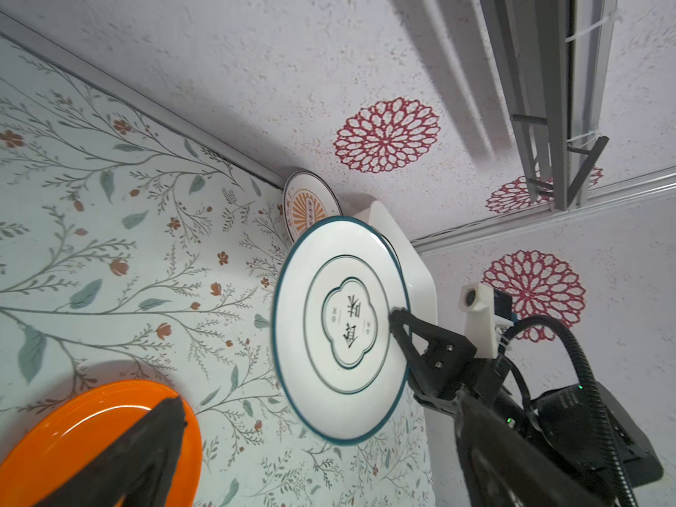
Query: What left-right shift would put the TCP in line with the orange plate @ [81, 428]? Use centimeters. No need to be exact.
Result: Roughly 19 cm left.
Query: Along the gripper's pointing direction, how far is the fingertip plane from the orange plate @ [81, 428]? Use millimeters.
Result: The orange plate @ [81, 428] is 84 mm ahead.
